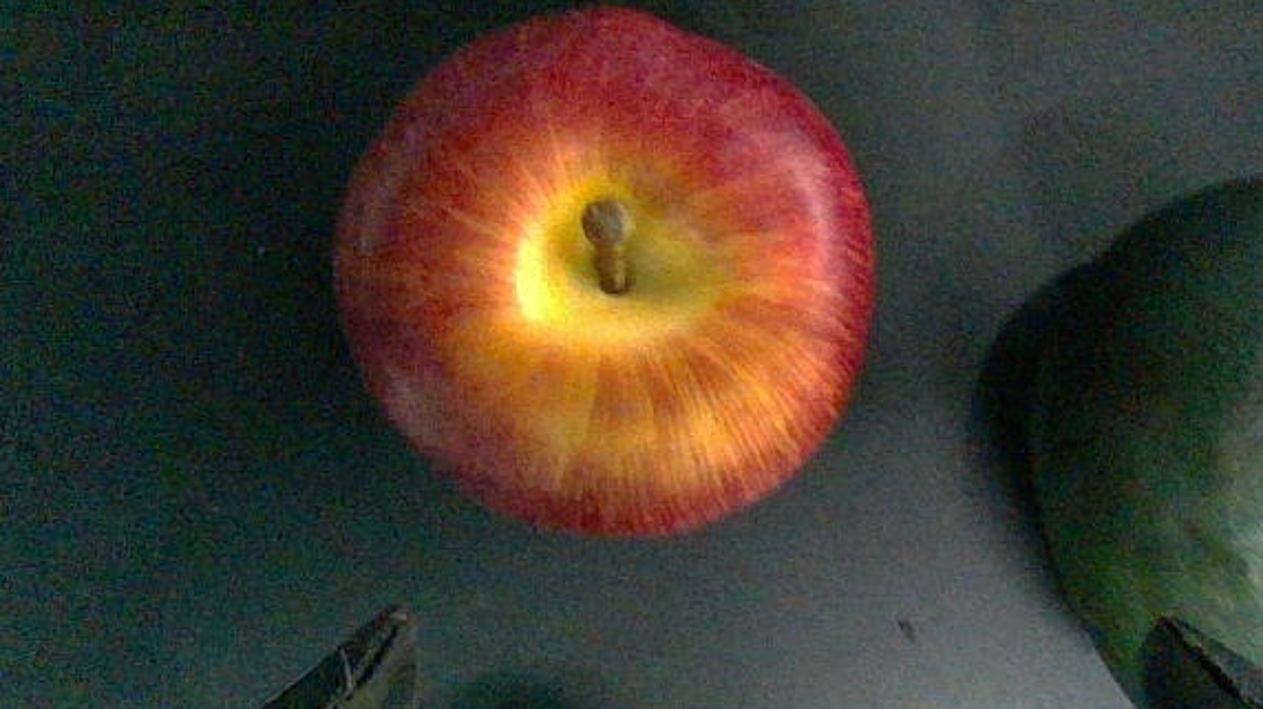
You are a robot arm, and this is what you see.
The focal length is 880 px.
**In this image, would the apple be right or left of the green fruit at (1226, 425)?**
left

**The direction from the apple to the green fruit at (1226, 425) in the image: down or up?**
down

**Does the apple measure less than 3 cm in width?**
nope

